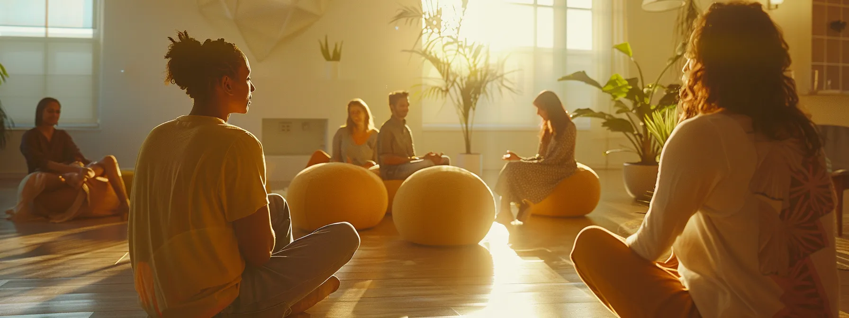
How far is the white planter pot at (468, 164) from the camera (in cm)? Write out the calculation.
Edges: (455, 164), (482, 164)
Real span ~ 32.2 cm
Span in the image = 482 - 455 = 27 px
Focal length ~ 640 px
Distance = focal length * real span / span in the image = 640 * 32.2 / 27 = 763.3 cm
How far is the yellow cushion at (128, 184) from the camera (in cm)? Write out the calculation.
Edges: (123, 169), (129, 196)
Real span ~ 22.9 cm
Span in the image = sqrt((129 - 123)**2 + (196 - 169)**2) = 28 px
Distance = focal length * real span / span in the image = 640 * 22.9 / 28 = 523.4 cm
